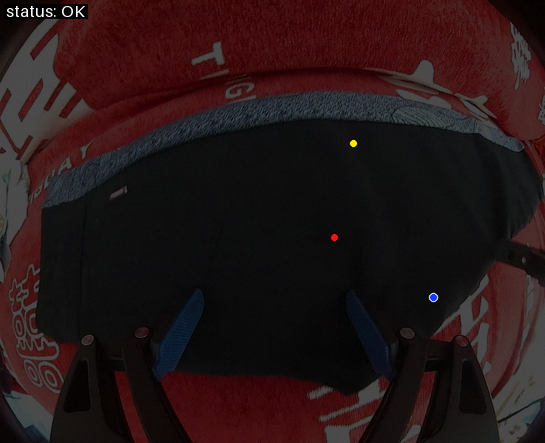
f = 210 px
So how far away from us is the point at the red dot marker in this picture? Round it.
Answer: 12 centimetres
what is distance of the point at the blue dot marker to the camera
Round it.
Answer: 10 centimetres
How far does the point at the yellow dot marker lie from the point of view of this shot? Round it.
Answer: 13 centimetres
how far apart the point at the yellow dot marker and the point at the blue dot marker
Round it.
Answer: 12 centimetres
